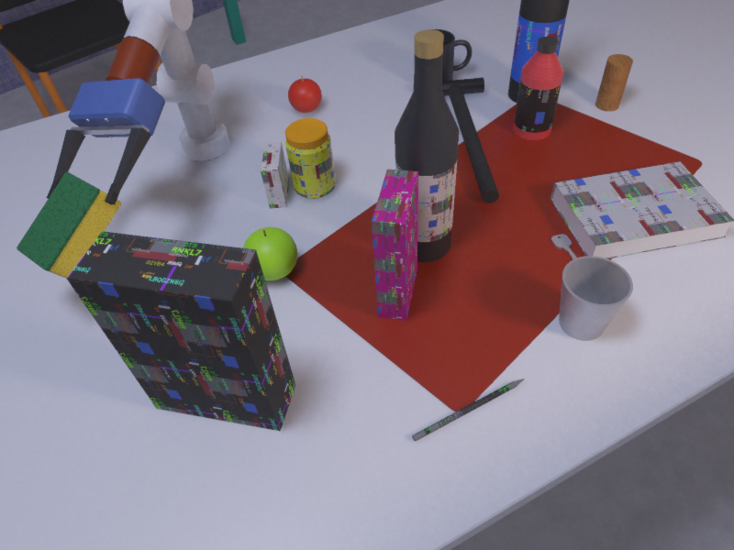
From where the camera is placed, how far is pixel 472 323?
70.5 centimetres

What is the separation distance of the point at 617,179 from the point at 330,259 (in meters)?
0.43

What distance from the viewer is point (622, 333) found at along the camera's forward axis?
683 mm

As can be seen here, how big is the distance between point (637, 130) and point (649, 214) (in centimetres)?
25.4

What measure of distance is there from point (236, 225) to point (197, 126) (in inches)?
8.10

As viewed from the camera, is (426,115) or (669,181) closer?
(426,115)

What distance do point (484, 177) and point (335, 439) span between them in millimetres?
458

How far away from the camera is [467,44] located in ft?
3.44

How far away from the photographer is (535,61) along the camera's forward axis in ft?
2.85

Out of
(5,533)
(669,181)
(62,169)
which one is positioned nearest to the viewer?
(5,533)

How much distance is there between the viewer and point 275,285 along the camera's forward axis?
0.77 metres

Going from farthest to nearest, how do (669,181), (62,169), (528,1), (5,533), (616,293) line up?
1. (528,1)
2. (669,181)
3. (62,169)
4. (616,293)
5. (5,533)

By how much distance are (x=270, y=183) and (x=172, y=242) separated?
0.35 metres

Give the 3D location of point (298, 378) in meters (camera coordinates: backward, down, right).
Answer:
(-0.668, 0.122, -0.081)

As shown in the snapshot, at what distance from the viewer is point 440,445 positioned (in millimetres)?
602

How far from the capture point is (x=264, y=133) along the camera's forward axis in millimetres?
1013

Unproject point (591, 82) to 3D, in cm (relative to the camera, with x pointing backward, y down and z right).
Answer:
(-106.1, -36.2, 42.2)

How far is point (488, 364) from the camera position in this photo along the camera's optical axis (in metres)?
0.66

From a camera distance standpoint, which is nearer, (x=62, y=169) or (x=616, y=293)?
(x=616, y=293)

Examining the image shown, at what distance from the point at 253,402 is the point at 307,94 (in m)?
0.62

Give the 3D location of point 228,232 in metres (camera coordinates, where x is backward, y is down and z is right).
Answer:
(-0.845, -0.064, -0.207)

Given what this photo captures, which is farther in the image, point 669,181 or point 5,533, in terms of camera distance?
point 669,181

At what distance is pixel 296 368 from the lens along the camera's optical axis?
677 millimetres
